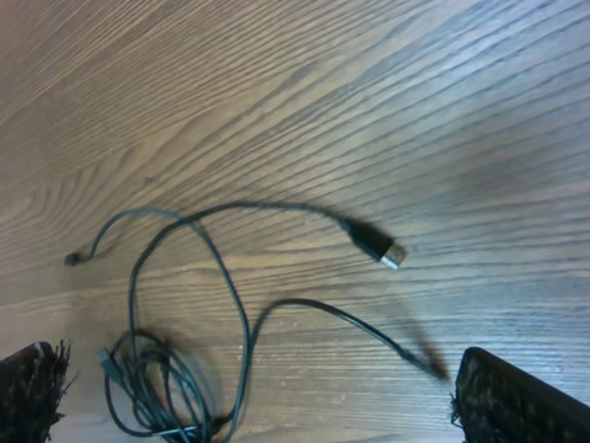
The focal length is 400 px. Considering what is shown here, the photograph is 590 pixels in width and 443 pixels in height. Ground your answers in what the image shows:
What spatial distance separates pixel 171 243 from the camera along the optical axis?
36.6cm

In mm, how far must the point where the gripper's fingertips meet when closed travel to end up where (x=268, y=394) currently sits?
290

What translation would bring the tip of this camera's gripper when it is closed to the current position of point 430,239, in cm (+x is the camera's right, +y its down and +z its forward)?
(9.6, -2.3, 17.5)

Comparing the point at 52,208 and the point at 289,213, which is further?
the point at 52,208

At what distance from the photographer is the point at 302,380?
1.112 feet

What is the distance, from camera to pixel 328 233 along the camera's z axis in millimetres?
298

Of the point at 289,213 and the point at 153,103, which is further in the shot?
the point at 153,103

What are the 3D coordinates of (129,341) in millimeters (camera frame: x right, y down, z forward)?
(-182, 132, 425)

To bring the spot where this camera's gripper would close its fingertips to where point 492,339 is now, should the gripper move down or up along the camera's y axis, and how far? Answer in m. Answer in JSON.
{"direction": "down", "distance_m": 0.042}

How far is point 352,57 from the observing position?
10.37 inches

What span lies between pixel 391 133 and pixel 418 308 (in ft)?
0.398

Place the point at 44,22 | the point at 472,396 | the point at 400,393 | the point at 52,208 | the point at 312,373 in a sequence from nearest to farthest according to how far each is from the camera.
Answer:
1. the point at 472,396
2. the point at 400,393
3. the point at 312,373
4. the point at 44,22
5. the point at 52,208

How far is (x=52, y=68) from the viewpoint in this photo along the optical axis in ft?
1.250

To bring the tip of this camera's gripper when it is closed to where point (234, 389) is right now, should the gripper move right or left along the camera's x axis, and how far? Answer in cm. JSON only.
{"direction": "left", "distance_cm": 5.1}

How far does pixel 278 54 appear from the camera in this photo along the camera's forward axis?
283mm

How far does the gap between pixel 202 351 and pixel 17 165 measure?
308 mm

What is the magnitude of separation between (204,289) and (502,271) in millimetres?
238

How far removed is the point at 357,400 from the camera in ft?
1.054

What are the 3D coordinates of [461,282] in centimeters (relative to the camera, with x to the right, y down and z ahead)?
(10.8, 4.0, 26.8)

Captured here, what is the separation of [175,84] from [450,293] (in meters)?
0.265

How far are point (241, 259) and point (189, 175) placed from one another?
0.279ft

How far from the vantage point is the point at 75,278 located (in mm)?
441

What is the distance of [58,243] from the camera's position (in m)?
0.439

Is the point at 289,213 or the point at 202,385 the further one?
the point at 202,385

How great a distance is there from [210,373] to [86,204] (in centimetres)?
21.6

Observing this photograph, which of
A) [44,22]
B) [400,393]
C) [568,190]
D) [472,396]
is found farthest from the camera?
[44,22]

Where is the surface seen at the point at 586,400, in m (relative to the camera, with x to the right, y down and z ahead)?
(0.176, 0.109, 0.254)
